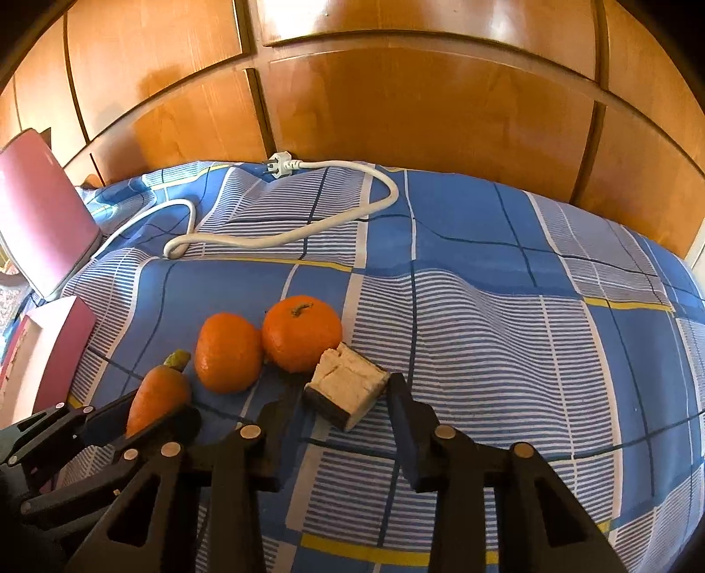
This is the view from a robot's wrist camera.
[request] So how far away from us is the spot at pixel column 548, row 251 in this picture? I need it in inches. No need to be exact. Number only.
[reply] 7
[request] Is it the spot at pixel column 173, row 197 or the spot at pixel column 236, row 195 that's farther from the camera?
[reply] spot at pixel column 173, row 197
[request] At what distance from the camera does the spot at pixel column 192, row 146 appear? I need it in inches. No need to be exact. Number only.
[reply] 11
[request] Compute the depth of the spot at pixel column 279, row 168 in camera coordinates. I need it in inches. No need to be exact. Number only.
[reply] 11
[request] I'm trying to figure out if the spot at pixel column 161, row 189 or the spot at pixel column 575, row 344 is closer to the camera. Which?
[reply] spot at pixel column 575, row 344
